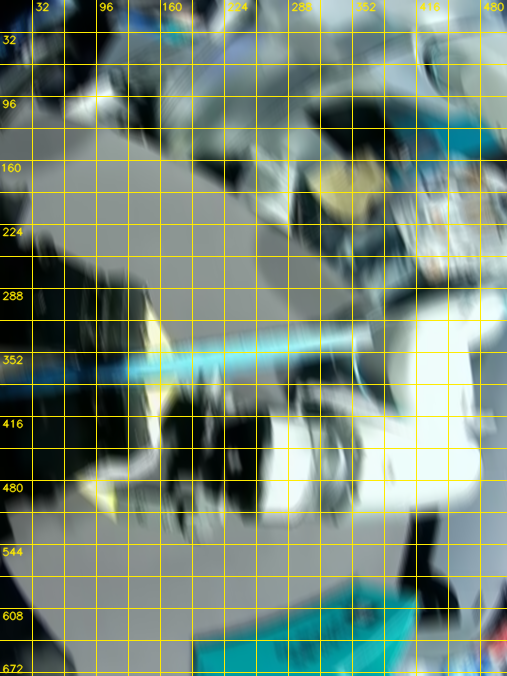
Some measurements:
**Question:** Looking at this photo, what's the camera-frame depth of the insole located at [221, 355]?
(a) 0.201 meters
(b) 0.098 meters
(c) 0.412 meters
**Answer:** b

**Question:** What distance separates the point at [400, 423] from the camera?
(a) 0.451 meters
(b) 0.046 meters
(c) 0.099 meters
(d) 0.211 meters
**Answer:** d

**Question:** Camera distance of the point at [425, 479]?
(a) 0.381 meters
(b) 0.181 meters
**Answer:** b

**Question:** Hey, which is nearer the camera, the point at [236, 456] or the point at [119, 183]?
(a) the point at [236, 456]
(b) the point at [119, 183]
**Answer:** a

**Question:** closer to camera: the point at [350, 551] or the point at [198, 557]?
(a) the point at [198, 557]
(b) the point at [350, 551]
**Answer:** a

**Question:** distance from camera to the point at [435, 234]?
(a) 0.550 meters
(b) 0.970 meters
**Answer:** b

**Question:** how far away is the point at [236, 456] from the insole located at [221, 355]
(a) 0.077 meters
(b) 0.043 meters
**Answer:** a

